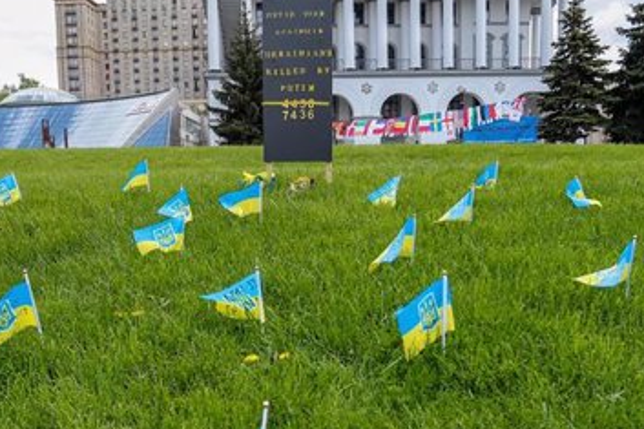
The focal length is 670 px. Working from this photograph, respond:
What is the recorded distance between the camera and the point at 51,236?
13.9 feet

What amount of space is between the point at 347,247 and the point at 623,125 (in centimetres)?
2478

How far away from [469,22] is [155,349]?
56.5 metres

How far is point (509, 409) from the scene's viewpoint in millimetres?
2088

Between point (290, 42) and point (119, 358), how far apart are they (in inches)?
180

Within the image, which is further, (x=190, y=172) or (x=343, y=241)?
(x=190, y=172)

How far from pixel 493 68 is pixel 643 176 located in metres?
48.8

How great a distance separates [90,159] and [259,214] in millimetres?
8815

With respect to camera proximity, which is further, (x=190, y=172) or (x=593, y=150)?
(x=593, y=150)

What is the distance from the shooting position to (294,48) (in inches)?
255

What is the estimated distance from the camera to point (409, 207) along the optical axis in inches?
199

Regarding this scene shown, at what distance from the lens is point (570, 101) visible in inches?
1091

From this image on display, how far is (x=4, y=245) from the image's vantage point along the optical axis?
13.3ft

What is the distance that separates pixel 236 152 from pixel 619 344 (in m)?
11.5

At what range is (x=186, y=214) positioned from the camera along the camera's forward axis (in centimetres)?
407

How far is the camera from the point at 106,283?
3355 millimetres

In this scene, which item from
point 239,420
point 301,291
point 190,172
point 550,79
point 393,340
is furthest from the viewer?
point 550,79

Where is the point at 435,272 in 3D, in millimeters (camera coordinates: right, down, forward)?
(553, 290, 3302)

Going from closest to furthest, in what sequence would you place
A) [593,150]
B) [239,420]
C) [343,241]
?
[239,420] < [343,241] < [593,150]

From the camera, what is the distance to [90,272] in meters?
3.55

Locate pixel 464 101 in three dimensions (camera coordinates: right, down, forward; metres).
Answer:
(10.87, -8.63, 52.24)

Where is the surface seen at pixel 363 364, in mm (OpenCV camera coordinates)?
(153, 553, 2452)

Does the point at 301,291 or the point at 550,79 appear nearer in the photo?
the point at 301,291
